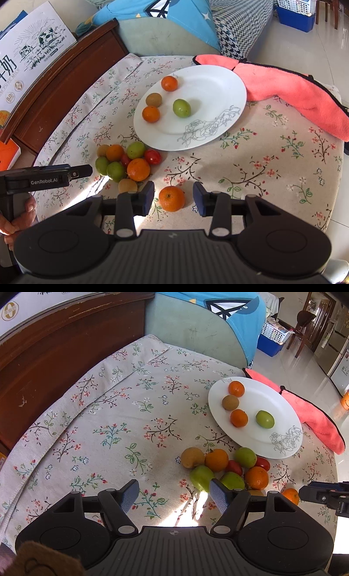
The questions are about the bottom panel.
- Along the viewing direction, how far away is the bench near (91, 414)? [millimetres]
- Close to 248mm.
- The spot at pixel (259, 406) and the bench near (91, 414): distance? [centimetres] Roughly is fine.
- Just about 32cm.
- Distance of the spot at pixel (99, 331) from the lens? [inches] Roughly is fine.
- That's 9in.
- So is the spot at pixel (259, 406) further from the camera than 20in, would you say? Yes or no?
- No
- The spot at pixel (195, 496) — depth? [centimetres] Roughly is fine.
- It's 19cm away.
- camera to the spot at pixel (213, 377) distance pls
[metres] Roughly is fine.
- I'd estimate 0.35m.
